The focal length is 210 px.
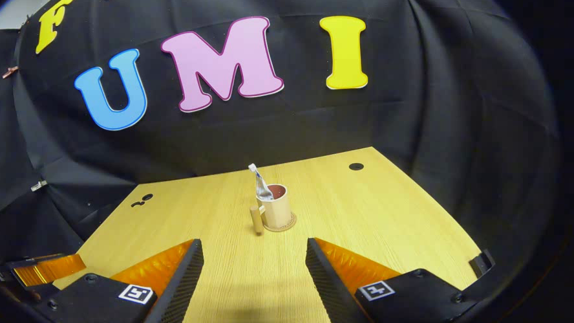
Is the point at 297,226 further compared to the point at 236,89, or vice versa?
the point at 236,89

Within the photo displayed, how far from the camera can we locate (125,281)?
65 millimetres

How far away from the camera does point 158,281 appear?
0.251ft

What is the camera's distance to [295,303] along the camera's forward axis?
299 mm

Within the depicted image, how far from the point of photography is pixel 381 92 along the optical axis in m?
0.72

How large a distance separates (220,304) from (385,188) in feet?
1.82

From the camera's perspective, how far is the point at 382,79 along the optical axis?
68.6 cm

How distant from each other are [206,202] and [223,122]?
326mm

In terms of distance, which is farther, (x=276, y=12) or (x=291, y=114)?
(x=291, y=114)

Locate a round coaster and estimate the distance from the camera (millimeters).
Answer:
(280, 227), 513 millimeters

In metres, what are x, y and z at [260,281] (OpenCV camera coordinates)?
(-0.039, 0.278, 0.357)

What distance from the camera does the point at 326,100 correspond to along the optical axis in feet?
2.35

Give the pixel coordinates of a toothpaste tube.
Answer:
(262, 186)

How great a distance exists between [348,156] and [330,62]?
0.41 m

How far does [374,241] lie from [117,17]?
43.22 inches

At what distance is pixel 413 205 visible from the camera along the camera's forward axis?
1.600 ft

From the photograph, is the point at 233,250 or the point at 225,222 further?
the point at 225,222

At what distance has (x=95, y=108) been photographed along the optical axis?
521mm

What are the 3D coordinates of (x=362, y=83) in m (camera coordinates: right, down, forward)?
(0.295, -0.317, 0.688)
